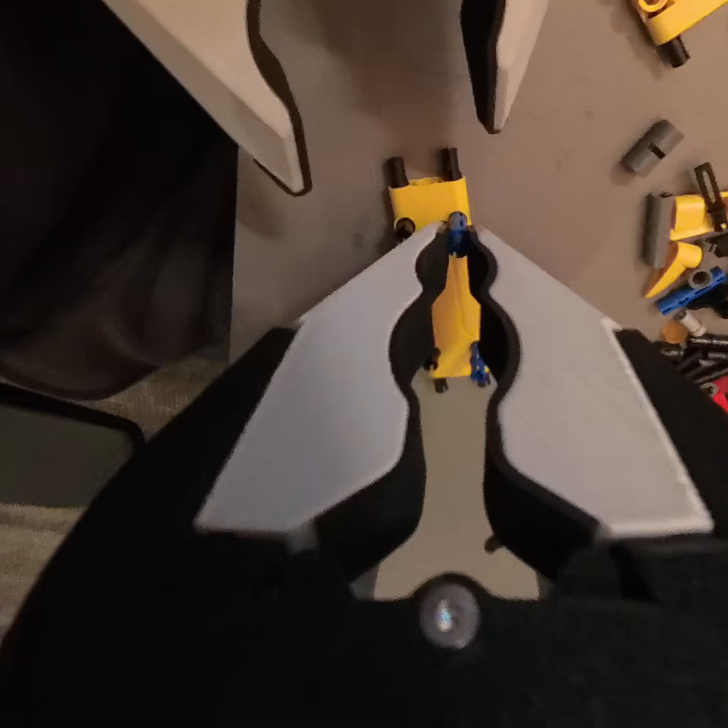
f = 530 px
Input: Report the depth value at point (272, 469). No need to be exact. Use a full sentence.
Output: Along the camera's viewing axis, point (272, 469) is 8 centimetres out.
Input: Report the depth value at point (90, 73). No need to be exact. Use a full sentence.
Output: Along the camera's viewing axis, point (90, 73) is 19 centimetres out.
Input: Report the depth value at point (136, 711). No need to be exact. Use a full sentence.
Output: Along the camera's viewing axis, point (136, 711) is 6 centimetres out.
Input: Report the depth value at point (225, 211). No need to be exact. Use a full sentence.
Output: Along the camera's viewing axis, point (225, 211) is 27 centimetres out.
